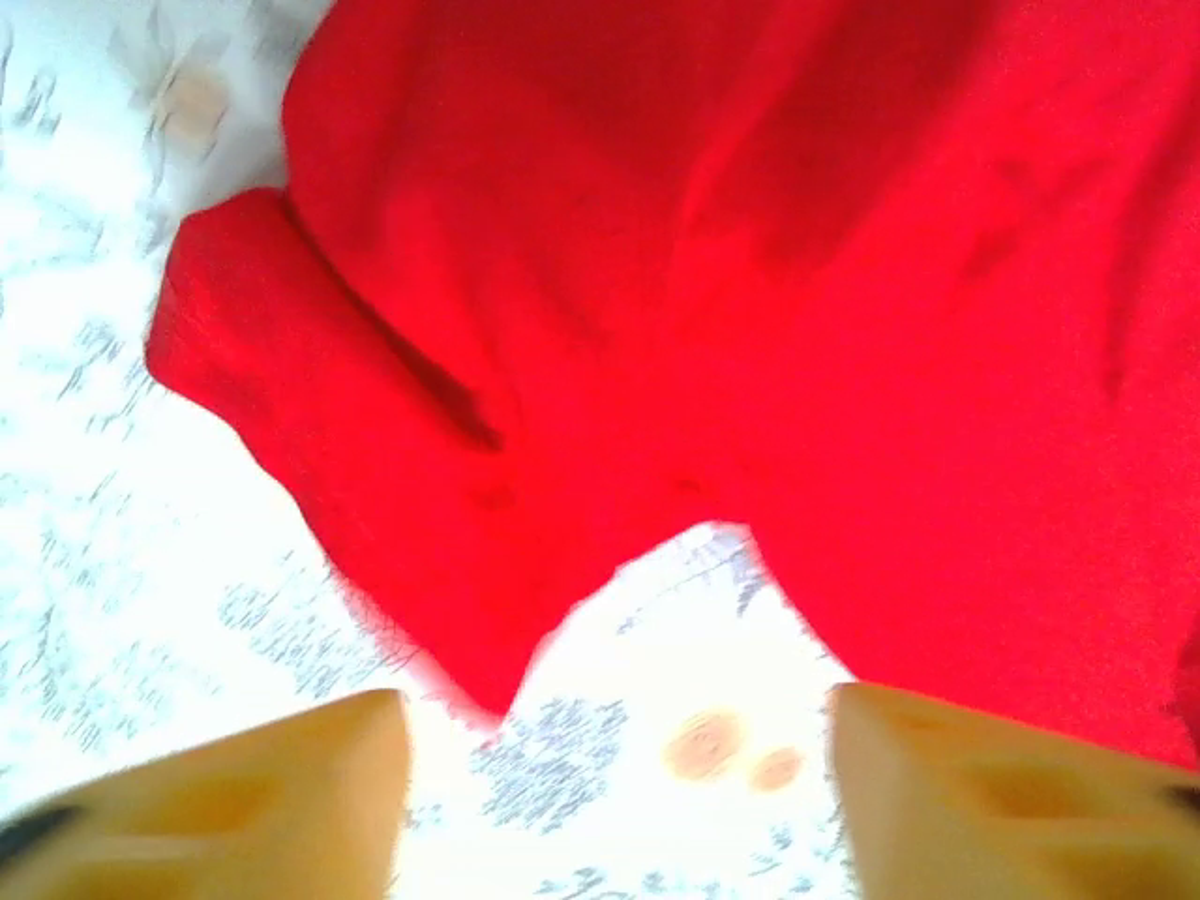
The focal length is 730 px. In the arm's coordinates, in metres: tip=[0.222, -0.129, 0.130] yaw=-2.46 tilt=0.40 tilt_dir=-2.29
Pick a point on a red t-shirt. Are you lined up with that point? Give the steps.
Red t-shirt: pixel (750, 282)
Going straight down, the gripper lands at: (455, 445)
Offset right in the image: about 0.083 m
Offset up in the image: about 0.034 m
Image right, in the arm's axes = (cos(yaw), sin(yaw)) = (cos(-2.46), sin(-2.46)) = (-0.777, -0.630)
Image up, in the arm's axes = (-sin(yaw), cos(yaw)) = (0.630, -0.777)
Move = offset right * image right + offset up * image up = 0.083 * (-0.777, -0.630) + 0.034 * (0.630, -0.777) = (-0.043, -0.079) m
New position = tip + move = (0.222, -0.129) + (-0.043, -0.079) = (0.179, -0.208) m
Length of the move = sqrt((-0.043)^2 + (-0.079)^2) = 0.090 m
Lined up (within 0.02 m)? 0.090 >= 0.02, so no
